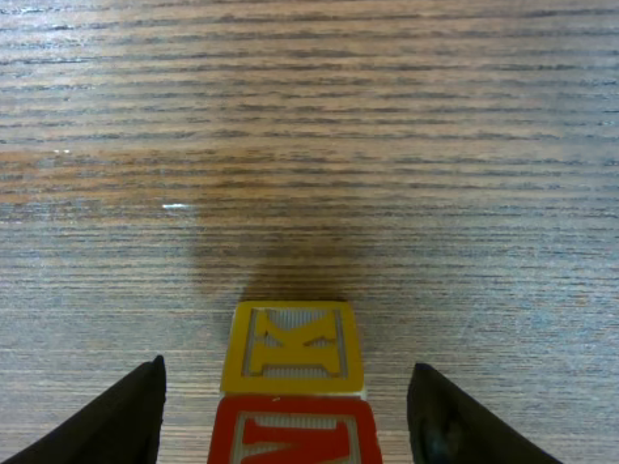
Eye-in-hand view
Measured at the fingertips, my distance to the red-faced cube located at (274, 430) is 0.02 m.
